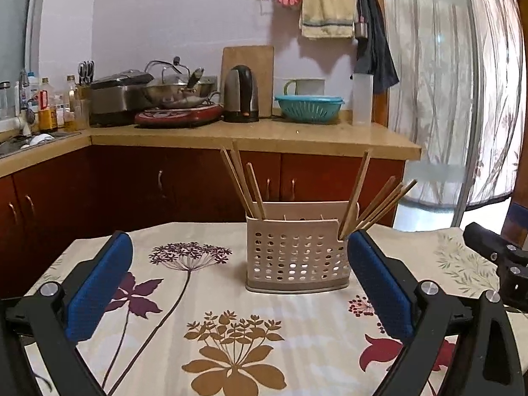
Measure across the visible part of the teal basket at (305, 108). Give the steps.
True size ≈ 23.6 cm
Edge pixels: (280, 108), (339, 109)
Size in the image = √((339 − 280)² + (109 − 108)²) = 59 px
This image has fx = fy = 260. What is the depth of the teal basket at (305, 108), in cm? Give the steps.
Distance from the camera = focal length × true size ÷ size in the image = 260 × 23.6 ÷ 59 = 104.0 cm
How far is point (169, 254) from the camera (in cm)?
50.8
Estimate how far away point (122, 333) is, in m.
0.298
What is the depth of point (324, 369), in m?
0.243
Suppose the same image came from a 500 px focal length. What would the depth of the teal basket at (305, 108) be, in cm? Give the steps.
Distance from the camera = focal length × true size ÷ size in the image = 500 × 23.6 ÷ 59 = 200.0 cm
